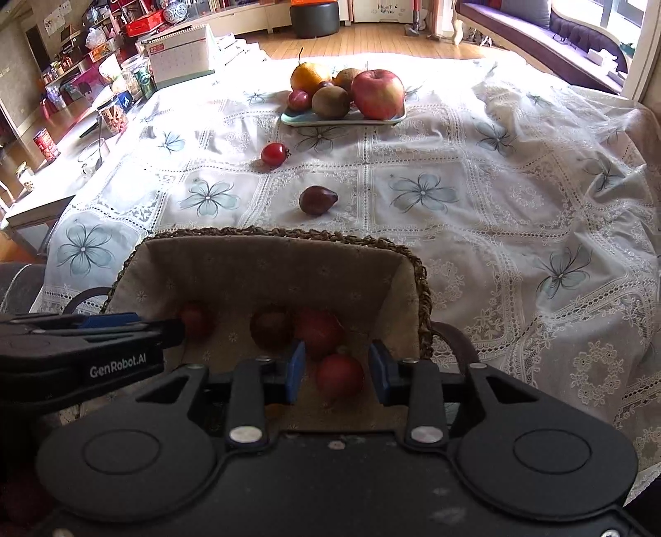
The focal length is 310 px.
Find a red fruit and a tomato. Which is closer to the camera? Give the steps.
Red fruit: pixel (339, 376), depth ≈ 21.1 cm
Tomato: pixel (273, 155), depth ≈ 38.8 cm
Comparison: 21.1 < 38.8
Closer to the camera: red fruit
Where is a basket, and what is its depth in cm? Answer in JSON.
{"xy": [264, 239], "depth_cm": 20.6}
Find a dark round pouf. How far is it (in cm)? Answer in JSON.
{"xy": [315, 18], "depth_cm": 173.1}
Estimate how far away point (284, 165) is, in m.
0.398
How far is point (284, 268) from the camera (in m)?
0.219
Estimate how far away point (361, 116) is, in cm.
40.3
